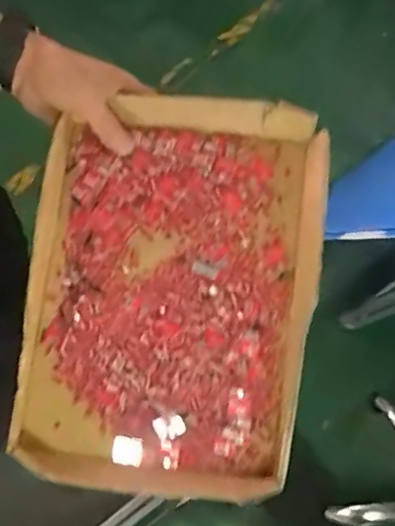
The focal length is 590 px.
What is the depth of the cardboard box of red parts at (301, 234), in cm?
51.0
